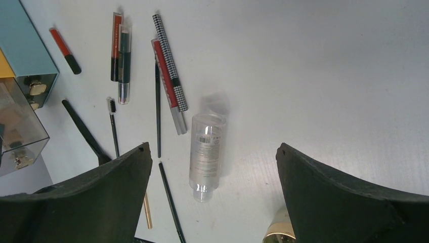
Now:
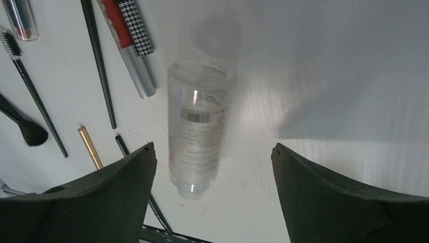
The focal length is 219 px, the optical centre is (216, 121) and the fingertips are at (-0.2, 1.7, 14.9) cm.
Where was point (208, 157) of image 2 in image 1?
[210, 165]
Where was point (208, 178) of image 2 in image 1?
[211, 183]
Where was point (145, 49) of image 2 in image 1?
[183, 108]
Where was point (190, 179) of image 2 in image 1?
[200, 181]
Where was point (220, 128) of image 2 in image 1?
[217, 148]
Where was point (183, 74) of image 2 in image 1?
[200, 119]
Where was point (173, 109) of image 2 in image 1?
[193, 138]
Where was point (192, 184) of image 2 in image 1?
[202, 185]
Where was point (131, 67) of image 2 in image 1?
[175, 117]
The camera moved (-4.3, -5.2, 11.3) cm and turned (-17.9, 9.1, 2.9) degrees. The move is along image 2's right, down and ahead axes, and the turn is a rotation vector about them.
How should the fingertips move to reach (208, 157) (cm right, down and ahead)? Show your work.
In image 1: (210, 165)
Lens distortion: small
Corrected for the turn = (210, 165) rotated by (17.9, -9.1, -2.9) degrees = (175, 97)
Shift in y = 97 - 157 = -60 px
Pixels from centre = 97 - 121 = -24 px
Depth = (focal length * move down - pixels from centre * move ahead) / shift = (219 * (-5.2) - (-24) * 11.3) / (-60) = (-1138.8 - (-271.2)) / (-60) = -867.6 / (-60) = 14.5 cm
Right of the camera = (x - centre x) * depth / focal length = (208 - 216) * 14.5 / 219 = -0.5 cm
Down from the camera = (y - centre y) * depth / focal length = (157 - 121) * 14.5 / 219 = 2.4 cm
From the fingertips = (right, down, depth) - fingertips = (-0.5, 2.4, 14.5) - (-0.2, 1.7, 14.9) = (-0.3, 0.7, -0.4) cm
Between the fingers? yes
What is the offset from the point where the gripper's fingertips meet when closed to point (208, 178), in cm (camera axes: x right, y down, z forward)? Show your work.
In image 1: (211, 183)
Lens distortion: small
Corrected for the turn = (211, 183) rotated by (17.9, -9.1, -2.9) degrees = (178, 114)
Shift in y = 114 - 178 = -64 px
Pixels from centre = 114 - 121 = -7 px
Depth = (focal length * move down - pixels from centre * move ahead) / shift = (219 * (-5.2) - (-7) * 11.3) / (-64) = (-1138.8 - (-79.1)) / (-64) = -1059.7 / (-64) = 16.6 cm
Right of the camera = (x - centre x) * depth / focal length = (208 - 216) * 16.6 / 219 = -0.6 cm
Down from the camera = (y - centre y) * depth / focal length = (178 - 121) * 16.6 / 219 = 4.3 cm
From the fingertips = (right, down, depth) - fingertips = (-0.6, 4.3, 16.6) - (-0.2, 1.7, 14.9) = (-0.4, 2.6, 1.7) cm
Between the fingers? no
